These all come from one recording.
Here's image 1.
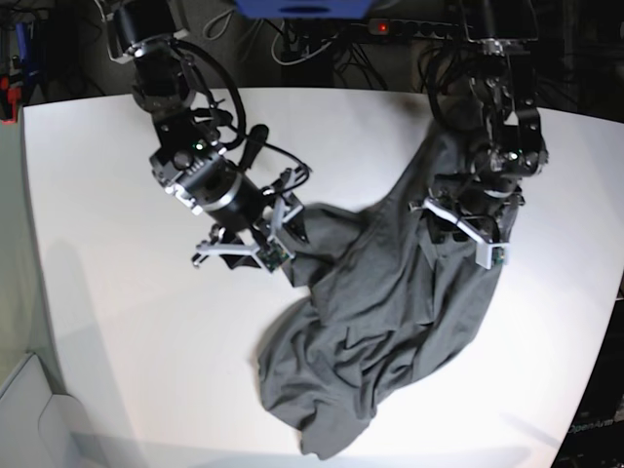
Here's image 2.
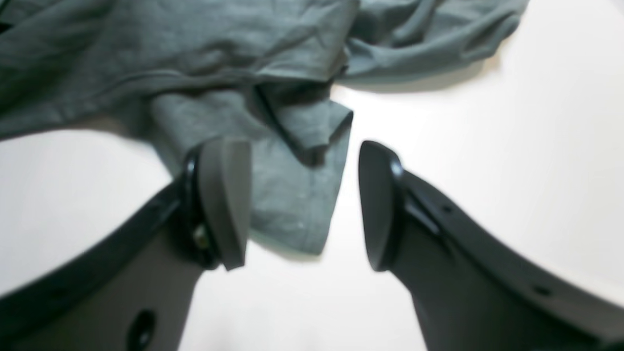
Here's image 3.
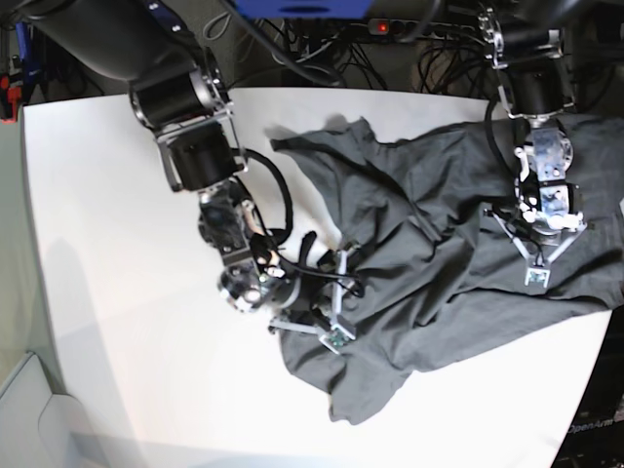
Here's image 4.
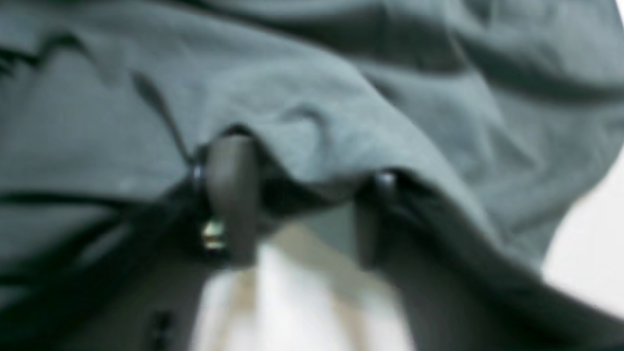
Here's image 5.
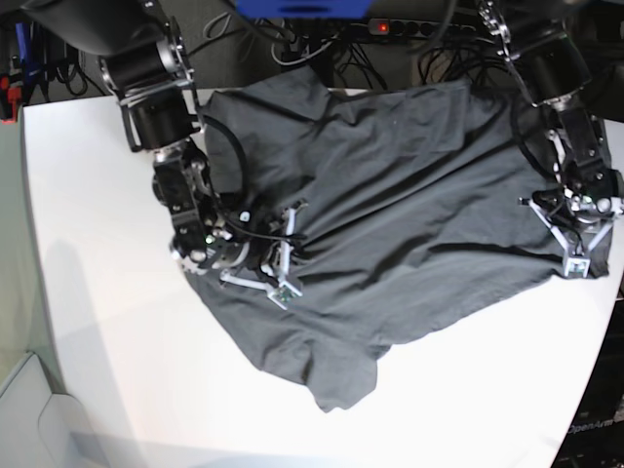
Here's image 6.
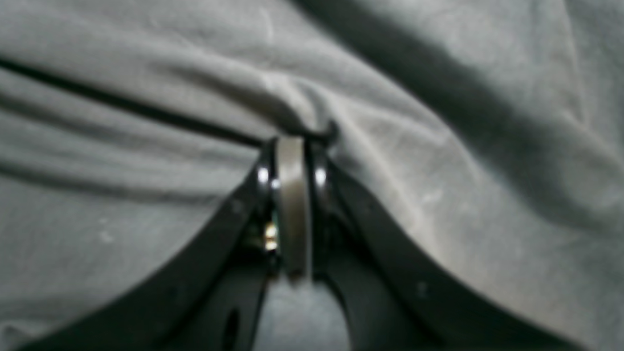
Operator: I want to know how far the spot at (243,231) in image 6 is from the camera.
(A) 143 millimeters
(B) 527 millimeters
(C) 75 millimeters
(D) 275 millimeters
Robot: (C) 75 millimeters
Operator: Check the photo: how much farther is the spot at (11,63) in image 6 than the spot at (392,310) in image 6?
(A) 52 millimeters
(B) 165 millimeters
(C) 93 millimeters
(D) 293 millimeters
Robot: (A) 52 millimeters
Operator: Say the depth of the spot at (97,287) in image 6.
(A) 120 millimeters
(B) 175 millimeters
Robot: (A) 120 millimeters
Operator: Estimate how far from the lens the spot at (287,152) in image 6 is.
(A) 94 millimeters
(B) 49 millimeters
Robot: (A) 94 millimeters
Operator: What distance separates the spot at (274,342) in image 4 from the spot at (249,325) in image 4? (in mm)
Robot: 14 millimeters
